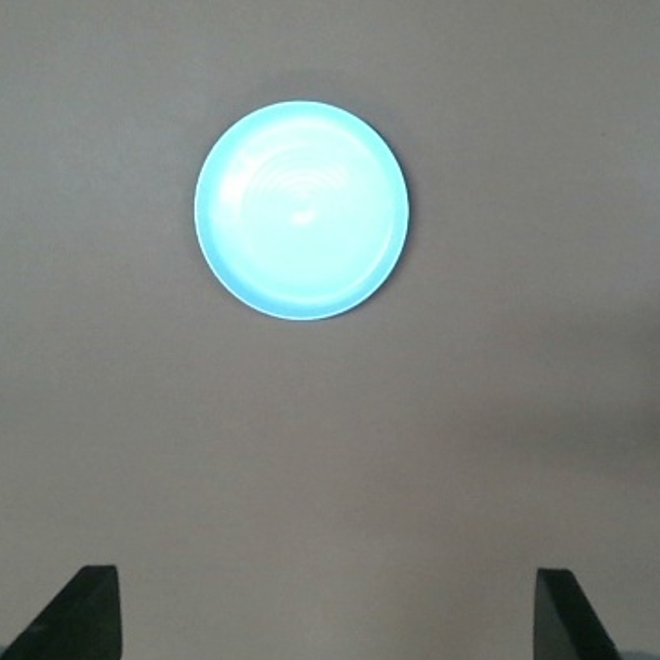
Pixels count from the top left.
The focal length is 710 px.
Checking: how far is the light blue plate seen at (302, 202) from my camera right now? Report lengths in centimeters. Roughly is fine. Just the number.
61

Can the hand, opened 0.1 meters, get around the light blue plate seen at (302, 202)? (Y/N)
N

